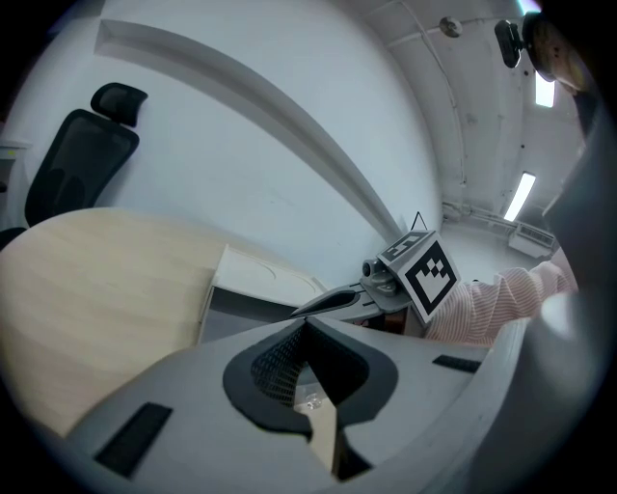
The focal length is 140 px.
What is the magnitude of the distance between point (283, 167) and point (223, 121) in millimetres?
424

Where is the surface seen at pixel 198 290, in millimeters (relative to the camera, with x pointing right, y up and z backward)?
(-205, -87, -228)

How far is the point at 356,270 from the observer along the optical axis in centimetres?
152.8

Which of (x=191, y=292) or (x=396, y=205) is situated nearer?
(x=191, y=292)

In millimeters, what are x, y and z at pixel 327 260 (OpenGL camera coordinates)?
(169, -132, -1238)

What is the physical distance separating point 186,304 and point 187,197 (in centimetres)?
66.8

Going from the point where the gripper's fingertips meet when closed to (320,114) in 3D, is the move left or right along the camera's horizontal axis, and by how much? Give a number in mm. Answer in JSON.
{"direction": "right", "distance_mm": 64}

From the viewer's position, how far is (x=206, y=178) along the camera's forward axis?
612 millimetres

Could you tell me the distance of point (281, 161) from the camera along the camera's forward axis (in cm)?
78.3

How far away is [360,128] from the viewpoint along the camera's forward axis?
81.3cm

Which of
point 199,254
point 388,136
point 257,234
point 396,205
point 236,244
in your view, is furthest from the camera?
point 396,205

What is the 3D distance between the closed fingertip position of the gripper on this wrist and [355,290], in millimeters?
95

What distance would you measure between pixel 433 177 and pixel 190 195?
10.033 ft

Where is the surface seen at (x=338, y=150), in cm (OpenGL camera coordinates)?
(19.7, 59.3, -81.4)

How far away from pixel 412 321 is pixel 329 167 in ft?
3.453

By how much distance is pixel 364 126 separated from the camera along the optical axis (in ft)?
2.720

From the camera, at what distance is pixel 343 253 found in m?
1.324

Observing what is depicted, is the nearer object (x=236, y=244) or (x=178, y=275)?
(x=178, y=275)

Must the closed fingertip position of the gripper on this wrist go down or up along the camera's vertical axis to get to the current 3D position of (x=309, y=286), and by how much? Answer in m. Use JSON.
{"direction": "down", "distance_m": 0.046}

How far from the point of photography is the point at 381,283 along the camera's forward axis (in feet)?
0.481

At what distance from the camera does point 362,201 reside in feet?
4.065

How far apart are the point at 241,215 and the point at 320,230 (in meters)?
0.575

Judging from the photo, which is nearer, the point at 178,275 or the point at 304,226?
the point at 178,275

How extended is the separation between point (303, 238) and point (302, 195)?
0.995 ft

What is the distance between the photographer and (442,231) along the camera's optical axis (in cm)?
305.7

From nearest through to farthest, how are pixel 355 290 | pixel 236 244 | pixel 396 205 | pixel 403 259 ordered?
pixel 403 259 < pixel 355 290 < pixel 236 244 < pixel 396 205

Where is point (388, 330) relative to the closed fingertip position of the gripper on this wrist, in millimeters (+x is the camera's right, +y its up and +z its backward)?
(80, -40, -23)
